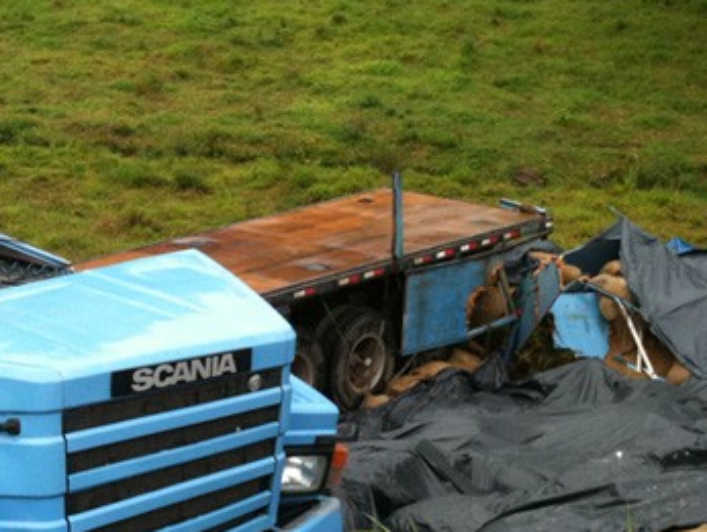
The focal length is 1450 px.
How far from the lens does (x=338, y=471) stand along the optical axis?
6274 millimetres

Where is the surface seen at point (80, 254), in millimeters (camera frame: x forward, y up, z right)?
(13704, 109, -2600)

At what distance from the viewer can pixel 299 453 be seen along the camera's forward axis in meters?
6.08

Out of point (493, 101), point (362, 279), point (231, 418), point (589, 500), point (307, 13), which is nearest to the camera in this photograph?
point (231, 418)

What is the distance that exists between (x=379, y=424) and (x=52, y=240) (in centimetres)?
578

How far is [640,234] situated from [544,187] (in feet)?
17.8

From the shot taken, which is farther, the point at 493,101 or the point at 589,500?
the point at 493,101

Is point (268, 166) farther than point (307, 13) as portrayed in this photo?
No

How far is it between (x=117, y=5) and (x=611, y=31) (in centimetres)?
942

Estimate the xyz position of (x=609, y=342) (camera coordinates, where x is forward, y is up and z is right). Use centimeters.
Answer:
(1116, -58, 194)

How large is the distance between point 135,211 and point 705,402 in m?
7.44

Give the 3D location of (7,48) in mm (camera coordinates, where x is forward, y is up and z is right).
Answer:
(24676, 3744, -5946)

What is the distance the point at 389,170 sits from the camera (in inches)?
698

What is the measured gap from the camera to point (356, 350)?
391 inches

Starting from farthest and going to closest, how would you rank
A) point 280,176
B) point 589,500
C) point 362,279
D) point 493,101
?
point 493,101, point 280,176, point 362,279, point 589,500

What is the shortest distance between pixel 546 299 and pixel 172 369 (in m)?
6.28

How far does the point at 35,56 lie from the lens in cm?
2401

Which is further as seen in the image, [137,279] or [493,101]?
[493,101]

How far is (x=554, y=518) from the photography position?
7090 millimetres

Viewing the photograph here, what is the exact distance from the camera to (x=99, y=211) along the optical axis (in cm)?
1537

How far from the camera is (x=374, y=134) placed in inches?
754

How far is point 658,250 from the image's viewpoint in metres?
11.6

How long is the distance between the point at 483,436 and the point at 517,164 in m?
9.68
